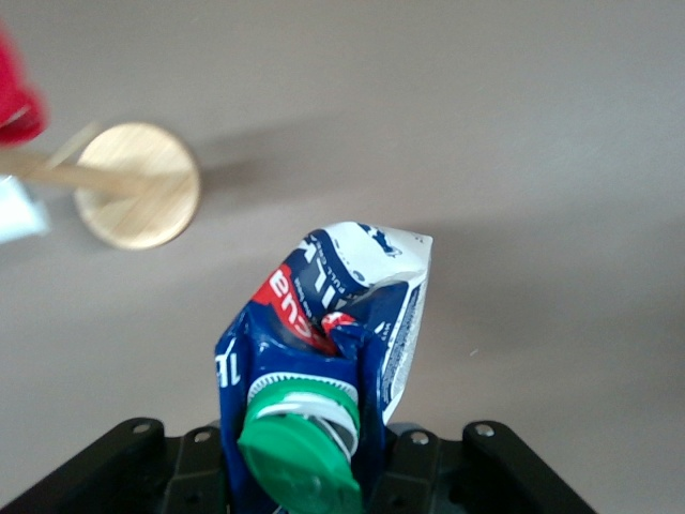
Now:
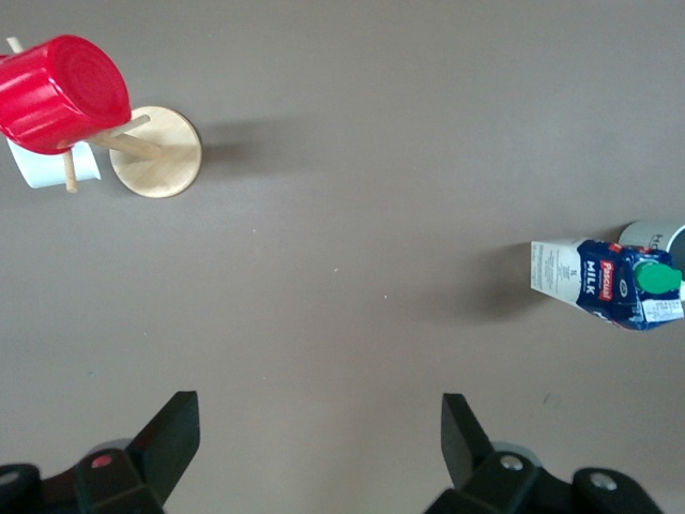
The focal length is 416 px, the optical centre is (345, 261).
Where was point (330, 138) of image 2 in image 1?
[373, 139]
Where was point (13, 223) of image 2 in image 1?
out of view
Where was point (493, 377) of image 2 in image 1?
[642, 451]
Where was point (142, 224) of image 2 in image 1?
[129, 285]
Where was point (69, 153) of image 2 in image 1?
out of view
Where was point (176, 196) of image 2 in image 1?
[169, 243]
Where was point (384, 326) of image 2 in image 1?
[476, 392]
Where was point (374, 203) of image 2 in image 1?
[444, 223]
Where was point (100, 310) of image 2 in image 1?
[83, 407]
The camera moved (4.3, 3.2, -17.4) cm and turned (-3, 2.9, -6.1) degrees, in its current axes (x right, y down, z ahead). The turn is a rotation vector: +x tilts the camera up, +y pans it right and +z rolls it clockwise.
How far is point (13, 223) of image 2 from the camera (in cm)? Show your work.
Match in image 1: out of view, so can't triangulate
Estimated depth ≈ 59.6 cm
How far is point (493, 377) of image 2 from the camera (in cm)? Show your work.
Match in image 1: (642, 451)
Lens distortion: small
Corrected for the turn = (642, 451) rotated by (3, -2.9, 6.1) degrees = (586, 447)
Disparity in x = 586 - 493 = 93 px
Pixels from centre = 586 - 345 = 241 px
Depth = (focal length · move right - pixels from centre · move ahead) / disparity = (416 · 4.3 - 241 · (-17.4)) / 93 = (1788.8 - (-4193.4)) / 93 = 5982.2 / 93 = 64.3 cm
